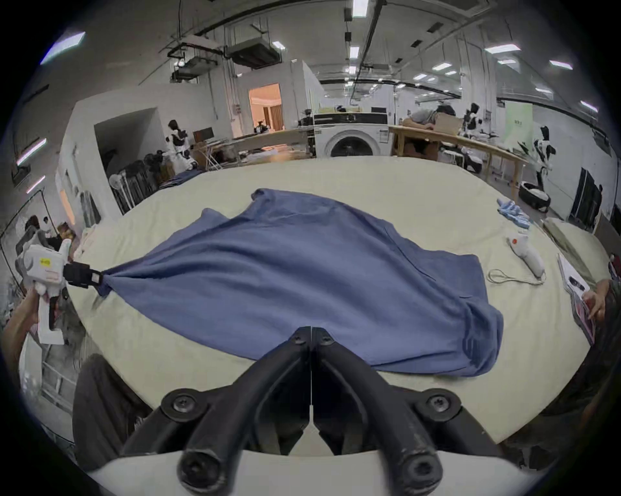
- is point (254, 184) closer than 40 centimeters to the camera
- No.
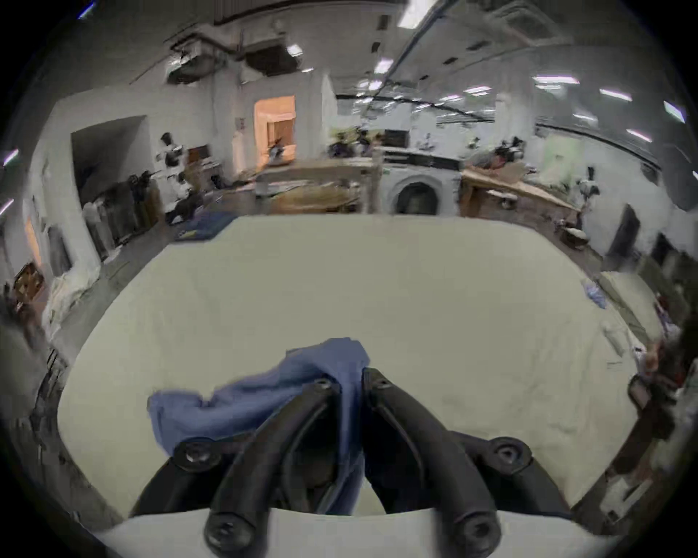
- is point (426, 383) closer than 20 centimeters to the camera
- No.
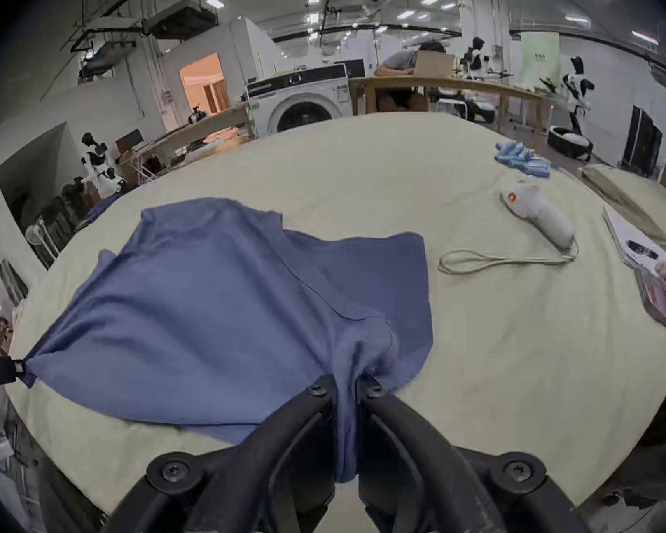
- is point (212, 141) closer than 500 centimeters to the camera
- Yes.
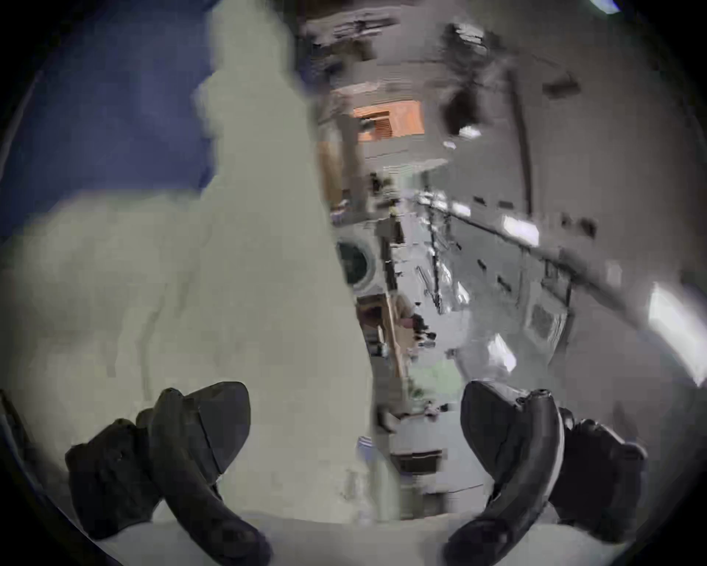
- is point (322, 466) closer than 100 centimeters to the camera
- Yes.
